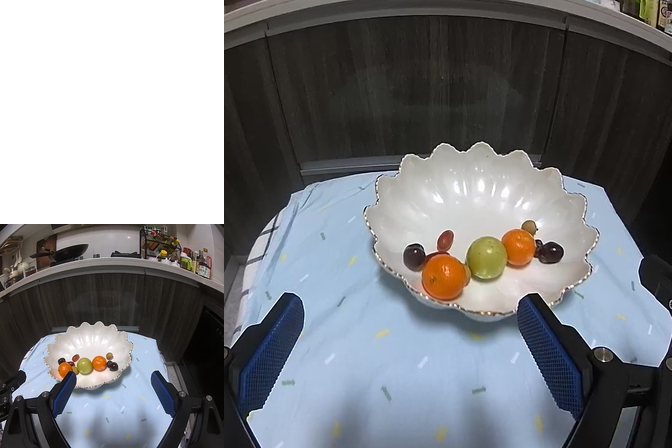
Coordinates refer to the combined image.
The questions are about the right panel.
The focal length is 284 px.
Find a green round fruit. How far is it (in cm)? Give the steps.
Position in the image: (485, 257)
Edges: (486, 236), (486, 281)
Span in the image = 281 - 236 = 45 px
True span ≈ 5.1 cm
Distance = focal length · true span / span in the image = 284 · 5.1 / 45 = 32.2 cm
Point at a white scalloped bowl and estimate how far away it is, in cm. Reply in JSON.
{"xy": [478, 186], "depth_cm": 42.7}
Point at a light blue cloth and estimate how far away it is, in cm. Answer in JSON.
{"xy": [404, 366], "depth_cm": 25.9}
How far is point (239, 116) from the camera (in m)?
0.531
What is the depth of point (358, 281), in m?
0.333
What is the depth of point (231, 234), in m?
0.797
